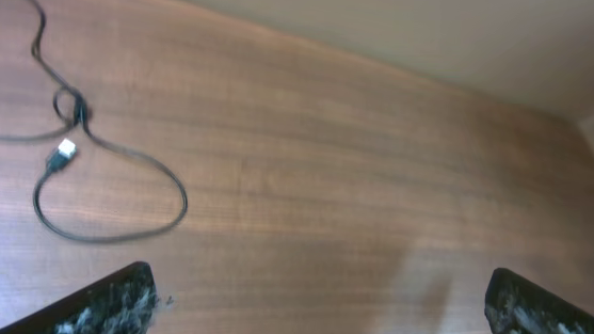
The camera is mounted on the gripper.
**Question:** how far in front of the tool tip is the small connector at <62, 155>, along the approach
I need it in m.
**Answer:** approx. 0.256 metres

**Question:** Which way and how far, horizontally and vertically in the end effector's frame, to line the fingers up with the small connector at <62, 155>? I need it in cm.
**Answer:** 27.7 centimetres left and 8.3 centimetres down

